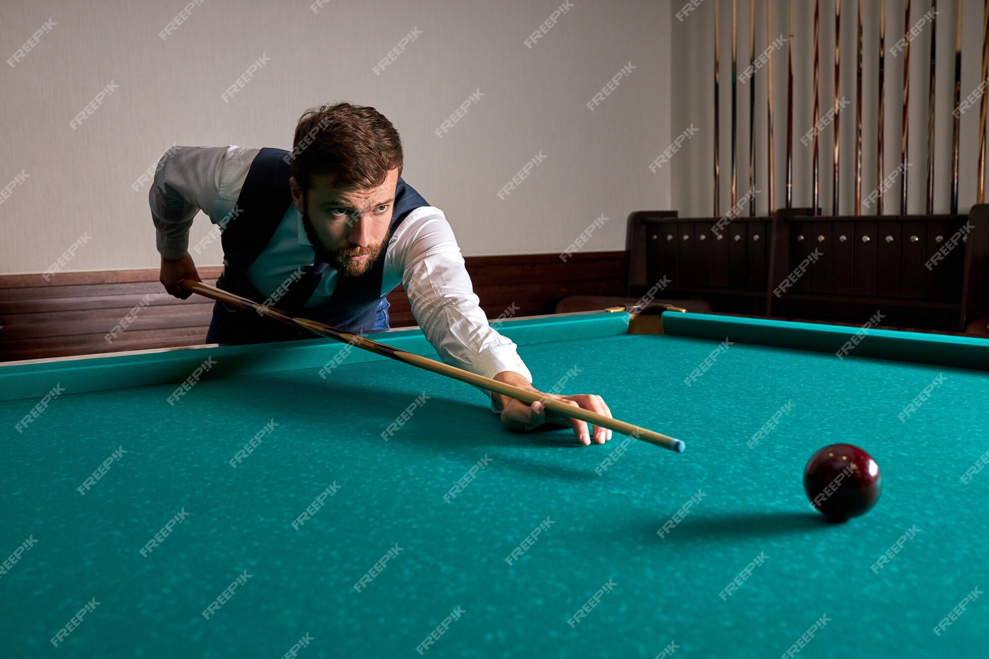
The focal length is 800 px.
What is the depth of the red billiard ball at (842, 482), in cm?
83.6
